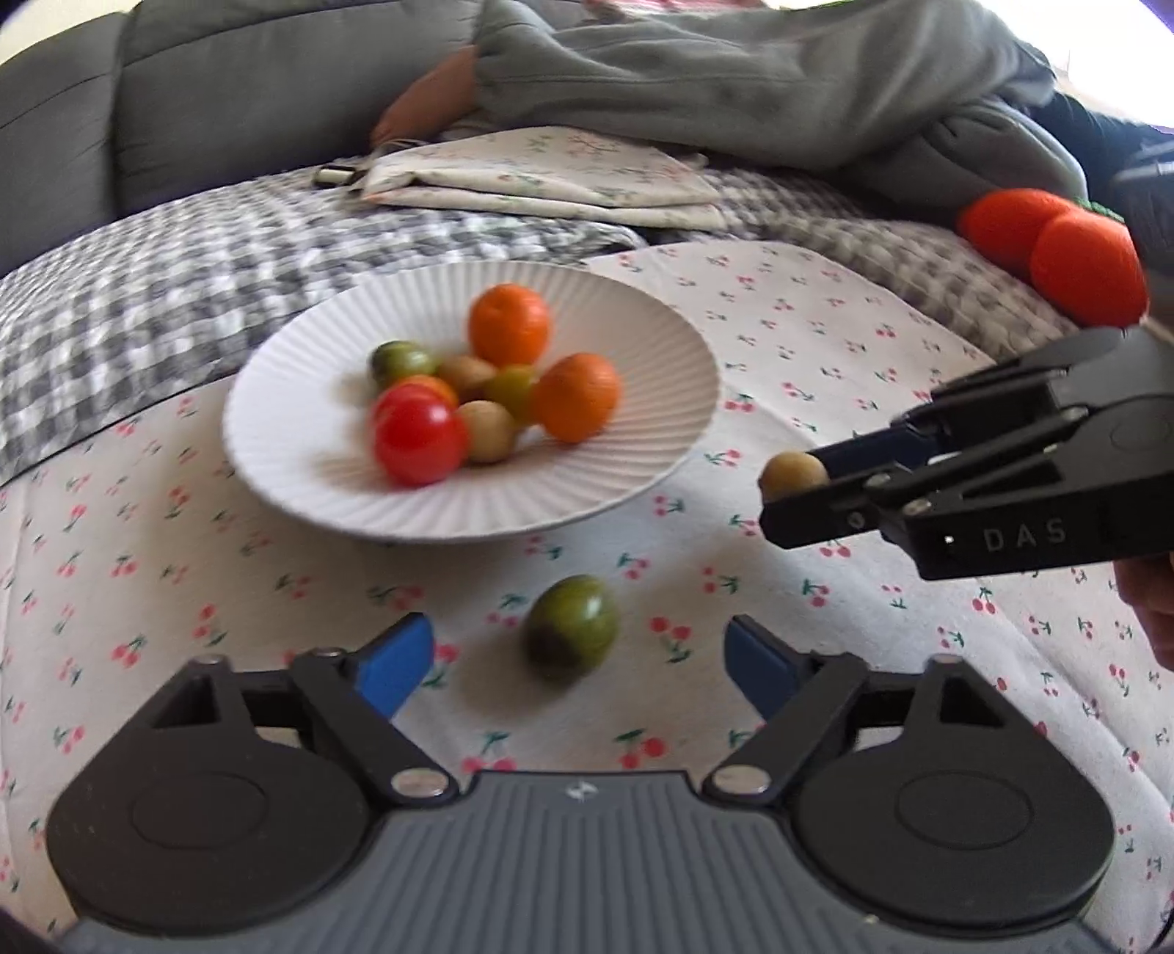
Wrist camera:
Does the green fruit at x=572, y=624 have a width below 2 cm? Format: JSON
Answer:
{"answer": false}
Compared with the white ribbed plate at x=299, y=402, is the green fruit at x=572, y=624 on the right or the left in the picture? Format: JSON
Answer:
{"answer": "right"}
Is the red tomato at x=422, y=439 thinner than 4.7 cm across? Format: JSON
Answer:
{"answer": true}
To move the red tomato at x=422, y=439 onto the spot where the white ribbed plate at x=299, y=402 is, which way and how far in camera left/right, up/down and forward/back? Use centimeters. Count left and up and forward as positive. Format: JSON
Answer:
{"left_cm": 7.0, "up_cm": 2.2, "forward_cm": 3.4}
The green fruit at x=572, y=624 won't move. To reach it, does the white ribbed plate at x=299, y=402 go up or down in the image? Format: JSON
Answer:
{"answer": "down"}
